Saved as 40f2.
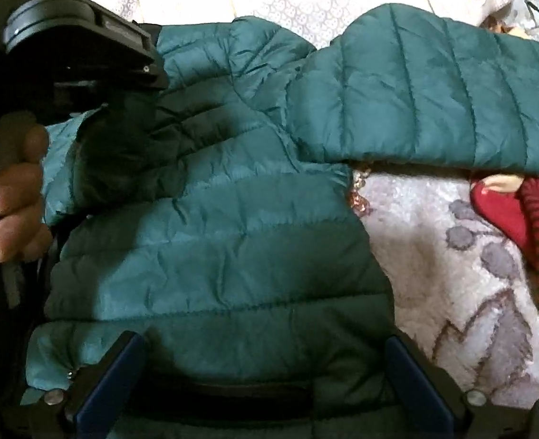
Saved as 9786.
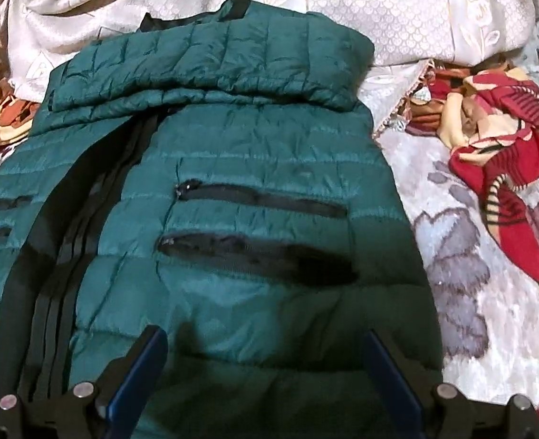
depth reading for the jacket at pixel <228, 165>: 20.4 centimetres
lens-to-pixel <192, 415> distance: 10.6 centimetres
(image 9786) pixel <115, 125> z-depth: 27.5 centimetres
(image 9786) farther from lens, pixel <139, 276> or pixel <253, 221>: pixel <253, 221>
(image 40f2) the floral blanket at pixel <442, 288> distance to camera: 13.1 centimetres
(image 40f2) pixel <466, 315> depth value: 11.5 centimetres
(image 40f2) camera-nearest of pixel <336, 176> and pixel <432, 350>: pixel <432, 350>
